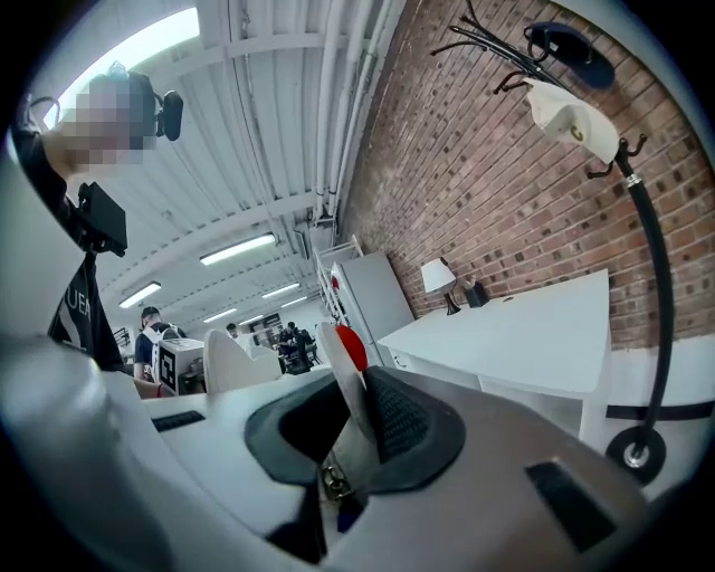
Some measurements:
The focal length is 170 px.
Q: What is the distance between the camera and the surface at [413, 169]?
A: 103.6 centimetres
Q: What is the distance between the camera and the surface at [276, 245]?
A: 257.0 centimetres
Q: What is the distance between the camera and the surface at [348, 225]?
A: 266.3 centimetres
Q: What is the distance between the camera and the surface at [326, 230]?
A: 299.3 centimetres
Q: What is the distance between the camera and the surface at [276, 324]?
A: 428.6 centimetres
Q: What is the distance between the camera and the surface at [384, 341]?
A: 114.4 centimetres
